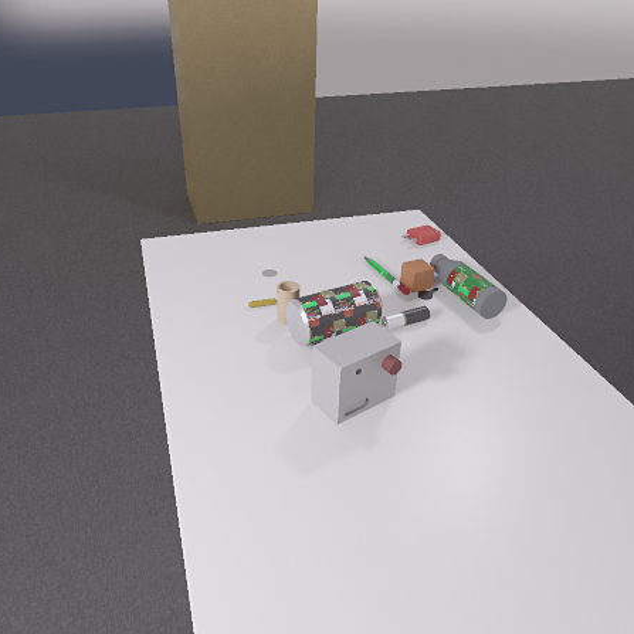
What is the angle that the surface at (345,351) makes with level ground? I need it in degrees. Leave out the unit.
0
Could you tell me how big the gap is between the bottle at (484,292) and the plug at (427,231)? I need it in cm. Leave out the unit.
9.9
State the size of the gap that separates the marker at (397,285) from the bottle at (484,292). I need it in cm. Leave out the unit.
5.2
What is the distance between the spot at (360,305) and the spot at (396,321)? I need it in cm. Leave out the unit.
6.7
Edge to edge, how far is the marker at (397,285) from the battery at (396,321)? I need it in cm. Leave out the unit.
5.8
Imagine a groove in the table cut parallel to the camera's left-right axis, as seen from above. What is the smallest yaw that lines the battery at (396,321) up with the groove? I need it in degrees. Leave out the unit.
26
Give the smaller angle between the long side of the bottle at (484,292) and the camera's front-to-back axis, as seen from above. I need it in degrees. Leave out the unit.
25
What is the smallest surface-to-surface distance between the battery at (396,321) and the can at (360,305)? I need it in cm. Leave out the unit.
0.7
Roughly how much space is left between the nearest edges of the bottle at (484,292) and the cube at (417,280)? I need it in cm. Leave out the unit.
1.0
